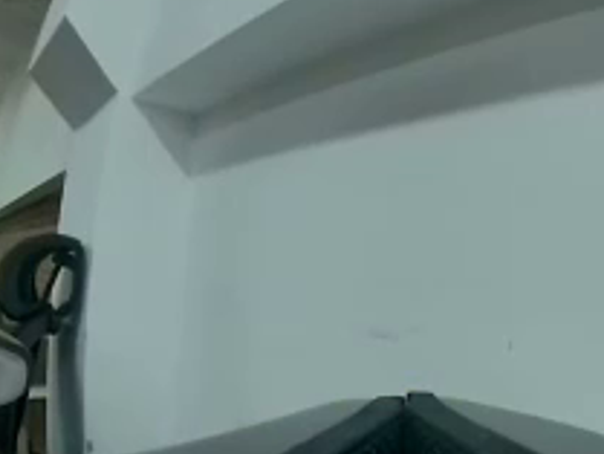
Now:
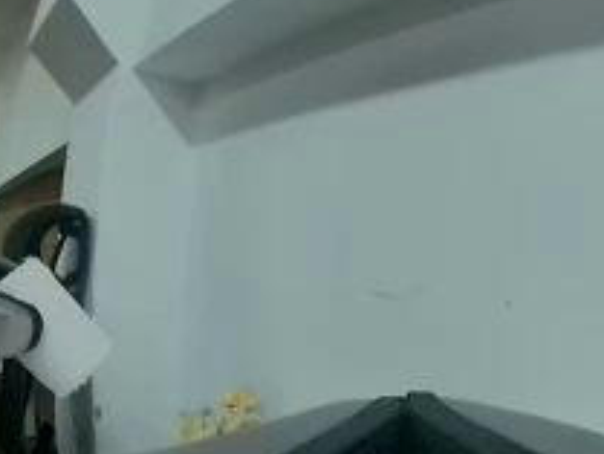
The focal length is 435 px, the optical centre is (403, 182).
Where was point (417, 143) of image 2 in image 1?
[417, 179]
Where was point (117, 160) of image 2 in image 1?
[114, 190]
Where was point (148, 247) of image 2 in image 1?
[144, 278]
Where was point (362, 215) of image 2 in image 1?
[360, 252]
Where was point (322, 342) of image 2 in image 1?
[318, 382]
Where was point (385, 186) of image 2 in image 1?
[384, 223]
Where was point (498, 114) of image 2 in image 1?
[499, 150]
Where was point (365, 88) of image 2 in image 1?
[364, 122]
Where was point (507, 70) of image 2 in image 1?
[508, 106]
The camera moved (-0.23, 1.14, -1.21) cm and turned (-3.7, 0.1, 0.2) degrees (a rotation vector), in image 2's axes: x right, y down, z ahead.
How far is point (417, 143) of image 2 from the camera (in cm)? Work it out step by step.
Same point in image 1: (417, 179)
Lens distortion: small
Corrected for the turn = (417, 179) rotated by (3.7, -0.1, -0.2) degrees = (416, 151)
Parallax in y = 151 - 143 = 8 px, too small to triangulate
Depth by eye ≈ 57.9 cm
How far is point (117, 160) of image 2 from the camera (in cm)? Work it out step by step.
Same point in image 1: (114, 190)
Lens distortion: too large to triangulate
Depth by eye ≈ 80.5 cm
